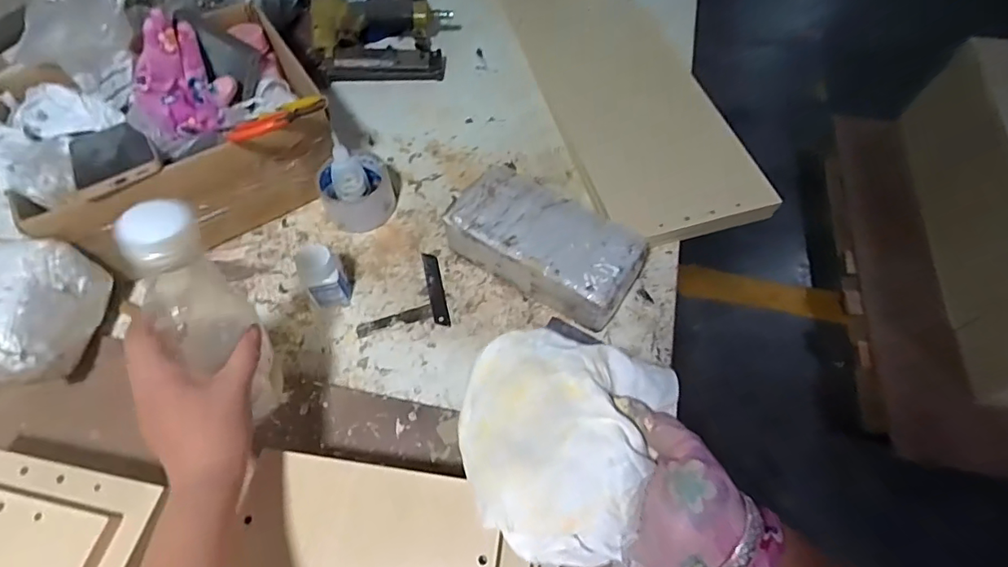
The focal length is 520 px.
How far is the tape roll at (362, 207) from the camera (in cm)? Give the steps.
Opposite edges: (320, 195), (397, 195)
Physical size ~ 9.2 cm
Apparent size = 397 - 320 = 77 px
Depth = focal length * physical size / apparent size = 520 * 9.2 / 77 = 62.1 cm
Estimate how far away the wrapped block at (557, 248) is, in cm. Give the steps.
Opposite edges: (457, 196), (629, 291)
Physical size ~ 21.5 cm
Apparent size = sqrt((629 - 457)**2 + (291 - 196)**2) = 196 px
Depth = focal length * physical size / apparent size = 520 * 21.5 / 196 = 57.0 cm
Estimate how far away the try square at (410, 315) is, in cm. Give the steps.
Opposite edges: (356, 328), (450, 316)
Physical size ~ 10.6 cm
Apparent size = sqrt((450 - 356)**2 + (328 - 316)**2) = 95 px
Depth = focal length * physical size / apparent size = 520 * 10.6 / 95 = 58.0 cm
